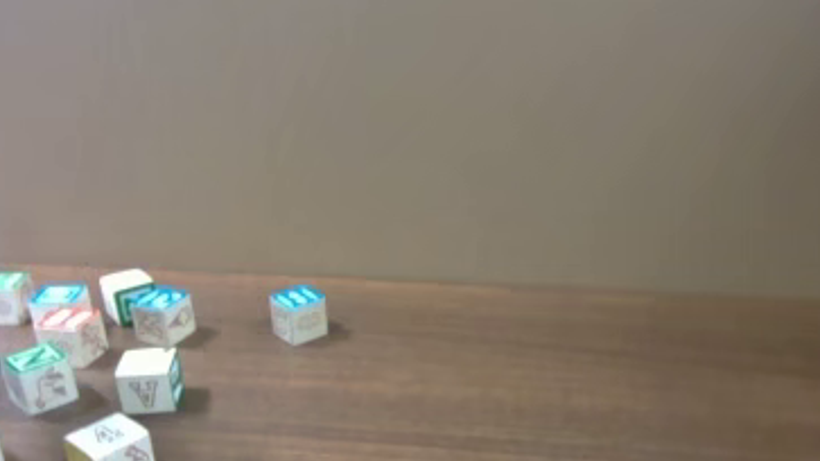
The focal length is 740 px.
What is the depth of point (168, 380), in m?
0.44
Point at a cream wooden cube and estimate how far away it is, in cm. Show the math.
Pixel: (297, 306)
Opposite edges: (271, 317), (327, 312)
Size in pixels = sqrt((327 - 271)^2 + (317 - 312)^2) = 56 px
True size ≈ 4.0 cm
Depth = focal length * true size / size in pixels = 740 * 4.0 / 56 = 52.9 cm
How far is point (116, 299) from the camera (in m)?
0.53
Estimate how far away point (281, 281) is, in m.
0.63
